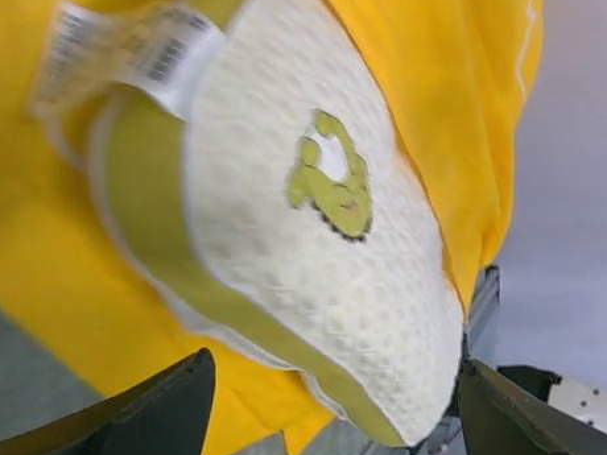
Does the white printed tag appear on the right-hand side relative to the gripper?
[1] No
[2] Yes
[1] No

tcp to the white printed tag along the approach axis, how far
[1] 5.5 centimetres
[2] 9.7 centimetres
[2] 9.7 centimetres

